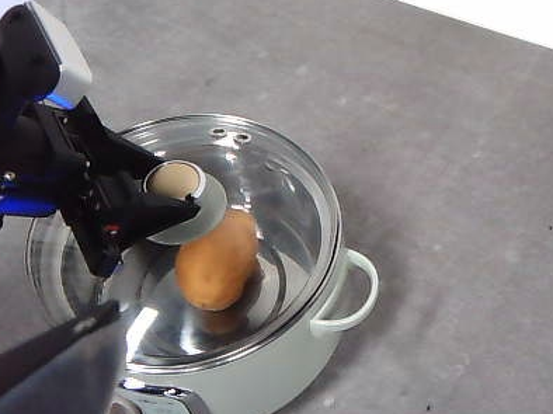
Q: In gripper-forward terms, how far away is the potato from the tips?
(1) 13.9in (2) 6.9in (3) 27.9in
A: 1
Q: Robot, is the pot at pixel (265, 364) under 30in from your finger tips?
(1) No (2) Yes
A: 2
Q: What lateral correction lines the TCP up with the potato?
(1) right by 4.2in (2) left by 4.2in
A: 2
